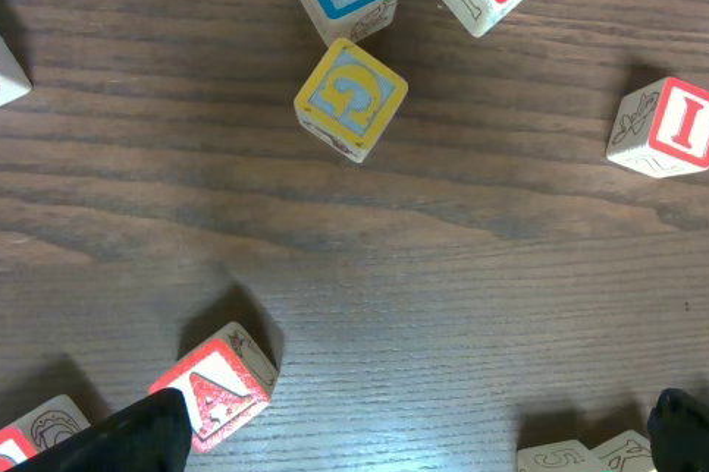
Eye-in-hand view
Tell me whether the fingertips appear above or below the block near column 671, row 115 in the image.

Below

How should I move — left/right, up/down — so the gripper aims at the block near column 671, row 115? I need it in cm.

Right: 10.2 centimetres, then up: 3.7 centimetres

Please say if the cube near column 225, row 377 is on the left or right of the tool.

Left

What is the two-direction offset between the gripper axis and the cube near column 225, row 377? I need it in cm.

Left: 6.4 centimetres, then down: 3.8 centimetres

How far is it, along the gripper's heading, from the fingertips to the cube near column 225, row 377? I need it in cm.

5.5 centimetres

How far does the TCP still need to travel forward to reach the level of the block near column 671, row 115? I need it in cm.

12.2 centimetres

